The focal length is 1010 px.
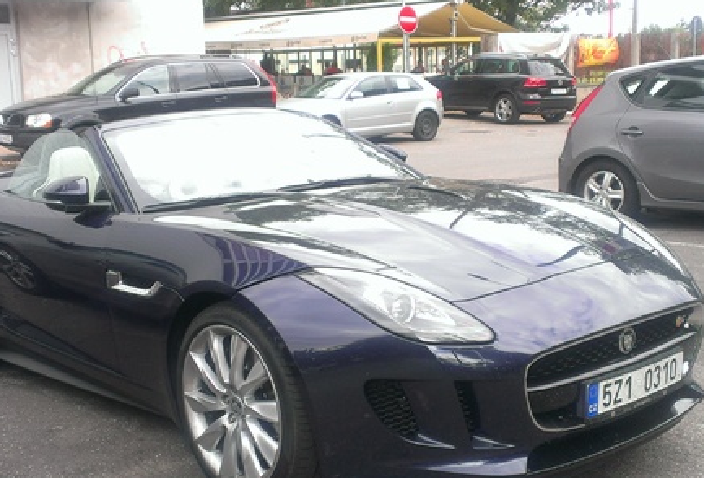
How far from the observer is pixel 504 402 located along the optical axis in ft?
9.79

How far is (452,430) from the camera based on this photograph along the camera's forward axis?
3008 millimetres

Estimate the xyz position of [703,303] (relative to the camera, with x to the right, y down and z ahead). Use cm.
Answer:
(127, 23, 368)

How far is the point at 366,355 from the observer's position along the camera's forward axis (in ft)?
9.89

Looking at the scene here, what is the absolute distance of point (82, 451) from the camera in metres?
3.95

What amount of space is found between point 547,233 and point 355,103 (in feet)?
51.6

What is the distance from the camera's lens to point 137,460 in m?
3.82

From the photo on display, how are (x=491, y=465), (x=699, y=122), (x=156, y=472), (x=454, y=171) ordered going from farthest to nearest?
(x=454, y=171)
(x=699, y=122)
(x=156, y=472)
(x=491, y=465)

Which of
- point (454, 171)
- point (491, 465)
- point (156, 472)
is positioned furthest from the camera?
point (454, 171)

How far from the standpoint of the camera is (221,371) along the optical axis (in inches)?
133

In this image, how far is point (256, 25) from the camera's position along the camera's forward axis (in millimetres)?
33362

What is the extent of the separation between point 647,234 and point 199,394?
192cm

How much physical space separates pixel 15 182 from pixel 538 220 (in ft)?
8.50

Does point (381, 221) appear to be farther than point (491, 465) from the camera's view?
Yes

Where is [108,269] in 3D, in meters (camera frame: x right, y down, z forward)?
(-0.94, 0.12, 3.88)

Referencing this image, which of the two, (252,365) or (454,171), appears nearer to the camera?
(252,365)

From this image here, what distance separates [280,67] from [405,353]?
3400 centimetres

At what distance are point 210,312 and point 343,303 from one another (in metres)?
0.54

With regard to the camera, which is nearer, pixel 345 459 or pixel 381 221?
pixel 345 459

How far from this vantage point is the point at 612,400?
3180mm

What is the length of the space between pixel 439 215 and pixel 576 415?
107 centimetres

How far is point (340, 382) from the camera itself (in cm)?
304

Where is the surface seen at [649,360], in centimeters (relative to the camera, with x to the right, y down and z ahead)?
(98, 40, 333)
